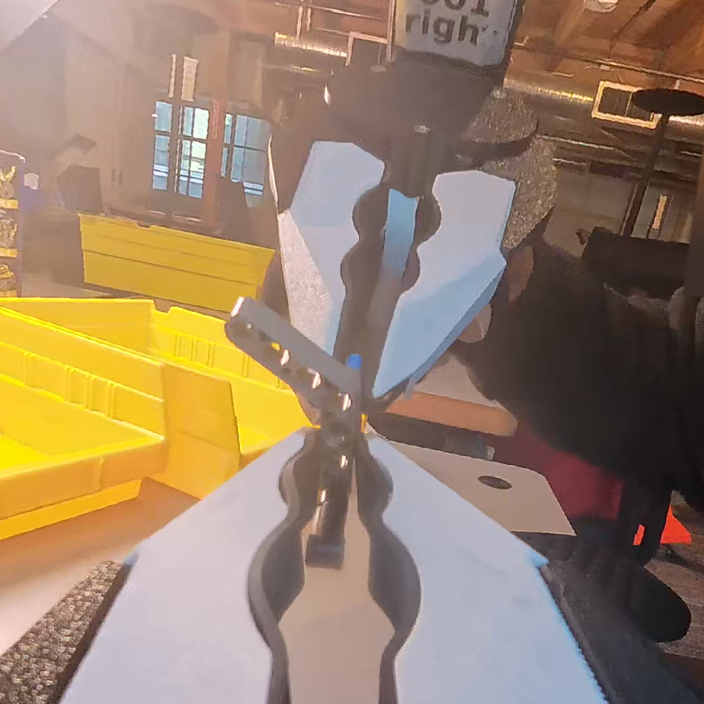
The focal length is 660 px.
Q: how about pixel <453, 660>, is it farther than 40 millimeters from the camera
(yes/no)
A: yes
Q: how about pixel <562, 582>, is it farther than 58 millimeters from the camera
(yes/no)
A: yes
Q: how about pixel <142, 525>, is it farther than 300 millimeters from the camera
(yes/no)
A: yes
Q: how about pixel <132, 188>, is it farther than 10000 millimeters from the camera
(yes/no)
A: no
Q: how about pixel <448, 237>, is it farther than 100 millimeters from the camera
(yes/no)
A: yes
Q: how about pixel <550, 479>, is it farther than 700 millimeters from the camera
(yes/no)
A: yes
